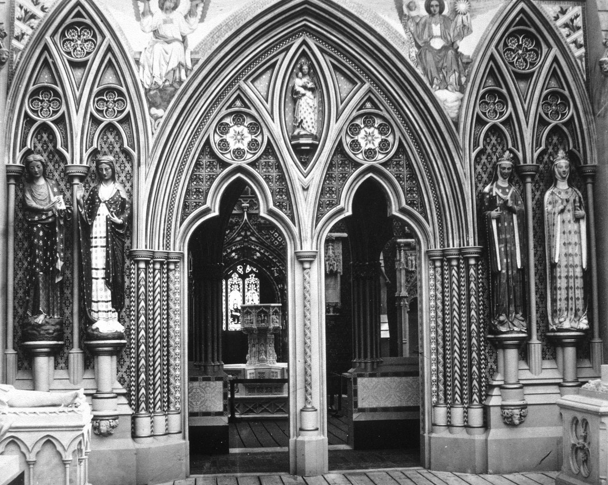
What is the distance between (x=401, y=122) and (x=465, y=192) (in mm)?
1154

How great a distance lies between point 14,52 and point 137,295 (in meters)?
3.05

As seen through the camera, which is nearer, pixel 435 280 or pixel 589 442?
pixel 589 442

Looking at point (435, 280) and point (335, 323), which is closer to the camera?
point (435, 280)

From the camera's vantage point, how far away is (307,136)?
10350mm

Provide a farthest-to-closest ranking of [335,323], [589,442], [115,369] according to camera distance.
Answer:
[335,323] → [115,369] → [589,442]

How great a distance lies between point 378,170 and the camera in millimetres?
10537

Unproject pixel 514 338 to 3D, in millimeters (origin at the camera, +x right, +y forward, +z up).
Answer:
(2425, 10061, -1106)

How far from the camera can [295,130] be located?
10.4m

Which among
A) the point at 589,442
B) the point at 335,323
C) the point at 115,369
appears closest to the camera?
the point at 589,442

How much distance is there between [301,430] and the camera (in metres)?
10.1

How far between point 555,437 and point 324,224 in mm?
3625

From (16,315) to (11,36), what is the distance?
3115 millimetres

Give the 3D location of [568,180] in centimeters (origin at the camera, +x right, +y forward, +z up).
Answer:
(315, 1043, 74)

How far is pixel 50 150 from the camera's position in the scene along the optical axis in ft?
32.6

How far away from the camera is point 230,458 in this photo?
11396 millimetres

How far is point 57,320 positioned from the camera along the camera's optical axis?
31.4 ft

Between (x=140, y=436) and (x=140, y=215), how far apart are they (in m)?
2.48

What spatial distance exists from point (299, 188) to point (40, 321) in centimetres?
330

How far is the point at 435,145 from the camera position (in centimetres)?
1042

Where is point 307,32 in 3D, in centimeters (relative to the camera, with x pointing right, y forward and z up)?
(5, 1042, 252)

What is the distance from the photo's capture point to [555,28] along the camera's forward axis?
10355mm
